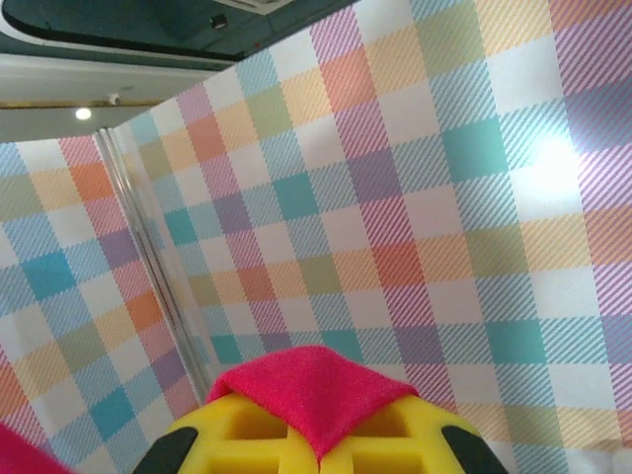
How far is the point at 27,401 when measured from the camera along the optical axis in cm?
74.7

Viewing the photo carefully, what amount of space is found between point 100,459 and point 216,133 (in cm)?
76.2

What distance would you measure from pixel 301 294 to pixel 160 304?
0.426m

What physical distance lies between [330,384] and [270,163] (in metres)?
0.753

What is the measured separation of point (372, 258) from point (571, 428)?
46.6 centimetres

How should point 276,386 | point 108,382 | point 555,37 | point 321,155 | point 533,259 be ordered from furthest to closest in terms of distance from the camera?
1. point 108,382
2. point 321,155
3. point 533,259
4. point 555,37
5. point 276,386

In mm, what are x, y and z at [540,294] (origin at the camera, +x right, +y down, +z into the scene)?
(385, 95, 647)

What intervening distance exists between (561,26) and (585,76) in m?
0.076

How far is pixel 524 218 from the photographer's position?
62.2cm

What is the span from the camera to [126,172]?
39.05 inches

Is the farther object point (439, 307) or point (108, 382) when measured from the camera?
point (108, 382)

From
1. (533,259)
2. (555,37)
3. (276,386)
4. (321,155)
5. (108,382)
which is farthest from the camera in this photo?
(108,382)

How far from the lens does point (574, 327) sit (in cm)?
63.9

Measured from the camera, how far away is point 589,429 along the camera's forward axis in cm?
67.8

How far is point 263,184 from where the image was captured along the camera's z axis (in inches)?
32.55

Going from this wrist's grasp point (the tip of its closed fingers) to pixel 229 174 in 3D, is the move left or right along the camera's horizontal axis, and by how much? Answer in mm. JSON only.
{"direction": "left", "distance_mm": 182}

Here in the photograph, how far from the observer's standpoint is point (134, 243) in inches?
39.71

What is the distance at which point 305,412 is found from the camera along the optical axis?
67mm

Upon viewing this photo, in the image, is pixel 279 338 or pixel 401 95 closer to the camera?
pixel 401 95

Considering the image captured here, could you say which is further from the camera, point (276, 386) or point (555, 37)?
point (555, 37)

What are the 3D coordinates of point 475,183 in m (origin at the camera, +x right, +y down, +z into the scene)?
(0.271, -0.091, 0.639)

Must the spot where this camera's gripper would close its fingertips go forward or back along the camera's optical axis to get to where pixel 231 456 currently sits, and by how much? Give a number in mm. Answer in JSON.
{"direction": "back", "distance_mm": 35}

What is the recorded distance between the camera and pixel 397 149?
67.9cm

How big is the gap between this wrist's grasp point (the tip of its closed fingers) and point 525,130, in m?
0.622

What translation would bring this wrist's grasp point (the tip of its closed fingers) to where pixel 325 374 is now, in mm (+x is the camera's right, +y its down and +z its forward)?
(1, -6, -10)

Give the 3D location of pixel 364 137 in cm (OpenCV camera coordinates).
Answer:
(9.6, -18.1, 69.8)

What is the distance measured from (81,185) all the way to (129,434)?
605mm
